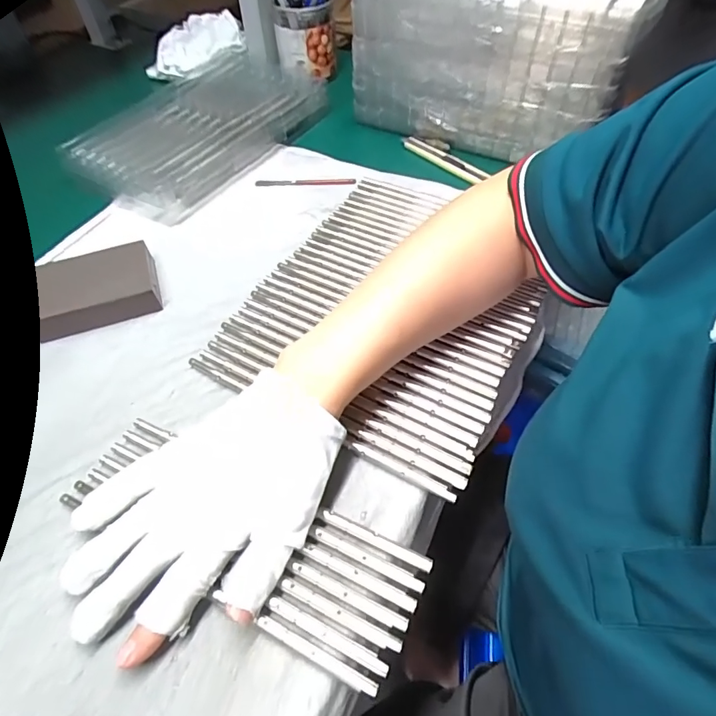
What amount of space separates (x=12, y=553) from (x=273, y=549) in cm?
15.8

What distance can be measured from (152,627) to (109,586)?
0.04 metres

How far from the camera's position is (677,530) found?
182mm

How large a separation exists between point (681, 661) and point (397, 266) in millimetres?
231

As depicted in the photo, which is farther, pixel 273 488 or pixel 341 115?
pixel 341 115

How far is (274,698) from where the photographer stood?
224mm

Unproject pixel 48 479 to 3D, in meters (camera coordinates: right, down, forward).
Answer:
(-0.197, 0.077, 0.293)

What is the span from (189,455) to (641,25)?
0.48 metres

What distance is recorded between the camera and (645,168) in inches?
8.92

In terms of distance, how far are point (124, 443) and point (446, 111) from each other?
0.45 metres

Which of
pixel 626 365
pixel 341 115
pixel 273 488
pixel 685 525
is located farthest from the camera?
pixel 341 115

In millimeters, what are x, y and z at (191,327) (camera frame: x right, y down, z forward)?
(-136, -25, 375)

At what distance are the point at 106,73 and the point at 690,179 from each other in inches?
32.63

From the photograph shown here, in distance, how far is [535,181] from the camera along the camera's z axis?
0.29 meters

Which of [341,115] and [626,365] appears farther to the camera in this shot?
[341,115]

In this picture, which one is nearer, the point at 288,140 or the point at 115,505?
the point at 115,505

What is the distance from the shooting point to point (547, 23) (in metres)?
0.40

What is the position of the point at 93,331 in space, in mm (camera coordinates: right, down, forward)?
(-212, -21, 370)

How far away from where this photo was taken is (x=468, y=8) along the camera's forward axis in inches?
16.52

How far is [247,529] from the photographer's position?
24.9 cm

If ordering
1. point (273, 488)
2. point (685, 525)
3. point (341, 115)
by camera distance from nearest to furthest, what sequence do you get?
point (685, 525) < point (273, 488) < point (341, 115)

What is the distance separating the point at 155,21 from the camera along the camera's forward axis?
2.382ft

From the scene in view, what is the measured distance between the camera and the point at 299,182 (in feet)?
1.59
